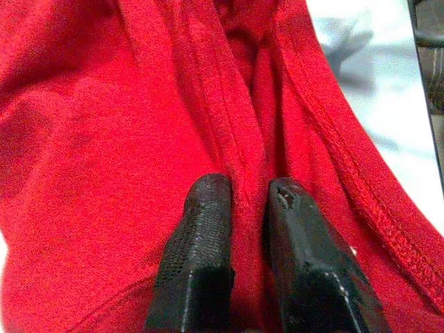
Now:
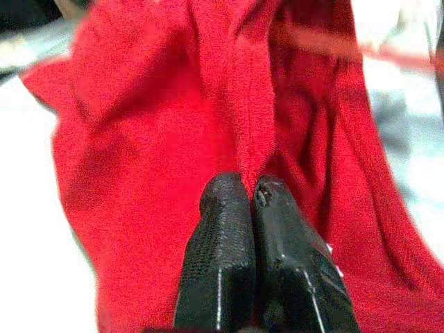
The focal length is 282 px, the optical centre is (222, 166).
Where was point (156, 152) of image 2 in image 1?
[57, 131]
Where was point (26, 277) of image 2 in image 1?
out of view
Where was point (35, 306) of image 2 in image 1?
out of view
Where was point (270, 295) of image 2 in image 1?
on the gripper
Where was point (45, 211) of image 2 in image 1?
out of view
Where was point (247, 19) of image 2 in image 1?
out of view
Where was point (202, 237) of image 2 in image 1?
on the gripper
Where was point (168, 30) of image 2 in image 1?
out of view
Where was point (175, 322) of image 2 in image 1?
on the gripper
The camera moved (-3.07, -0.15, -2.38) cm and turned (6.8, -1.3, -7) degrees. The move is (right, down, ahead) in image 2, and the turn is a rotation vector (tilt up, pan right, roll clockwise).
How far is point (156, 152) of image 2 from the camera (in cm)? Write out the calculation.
Match in image 1: (57, 131)
Lens distortion: small
With the camera's turn undone = (57, 131) rotated by (-6.8, 1.3, 7) degrees = (71, 146)
Shift in x = 71 - 156 = -85 px
Pixels from centre = 71 - 222 = -151 px
Depth = (focal length · move right - pixels from centre · move ahead) / shift = (282 · (-3.07) - (-151) · (-2.38)) / (-85) = (-865.74 - 359.38) / (-85) = -1225.12 / (-85) = 14.4 cm
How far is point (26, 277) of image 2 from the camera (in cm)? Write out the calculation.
Match in image 1: out of view, so can't triangulate
Depth ≈ 16.7 cm
